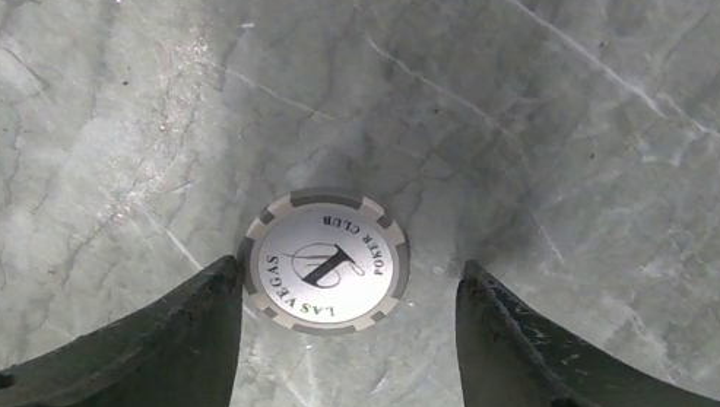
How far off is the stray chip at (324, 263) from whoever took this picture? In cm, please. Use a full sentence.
Looking through the camera, the stray chip at (324, 263) is about 14.9 centimetres away.
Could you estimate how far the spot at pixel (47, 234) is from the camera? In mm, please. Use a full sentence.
In this image, the depth of the spot at pixel (47, 234) is roughly 149 millimetres.
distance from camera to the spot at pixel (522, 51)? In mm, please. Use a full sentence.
The spot at pixel (522, 51) appears at a camera distance of 129 millimetres.
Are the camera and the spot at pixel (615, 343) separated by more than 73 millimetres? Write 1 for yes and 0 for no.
1
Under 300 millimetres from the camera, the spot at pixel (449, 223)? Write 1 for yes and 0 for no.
1
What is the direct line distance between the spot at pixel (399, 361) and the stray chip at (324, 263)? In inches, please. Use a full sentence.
A straight line from the spot at pixel (399, 361) to the stray chip at (324, 263) would be 1.5 inches long.
